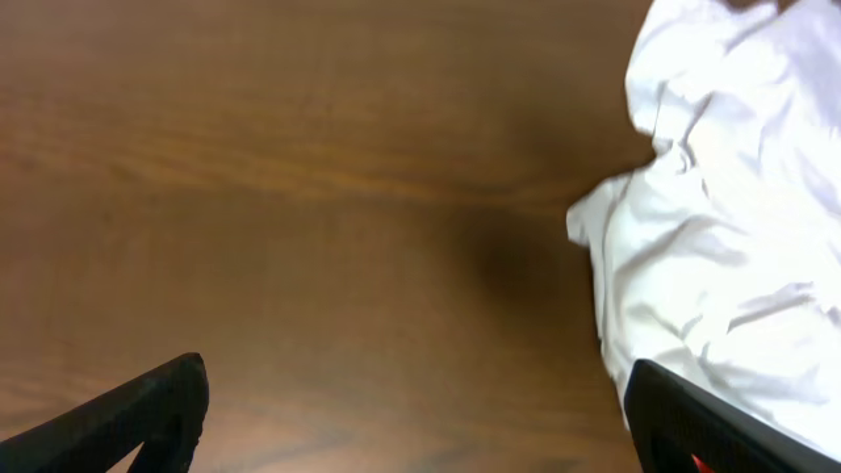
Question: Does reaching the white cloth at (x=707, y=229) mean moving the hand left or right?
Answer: right

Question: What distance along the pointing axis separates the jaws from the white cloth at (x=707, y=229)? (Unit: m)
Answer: 0.221 metres

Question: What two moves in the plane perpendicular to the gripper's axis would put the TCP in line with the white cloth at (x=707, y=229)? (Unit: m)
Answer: right: 0.217 metres, then down: 0.057 metres

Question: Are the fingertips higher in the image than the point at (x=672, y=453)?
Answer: yes

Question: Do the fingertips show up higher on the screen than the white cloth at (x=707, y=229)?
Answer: no

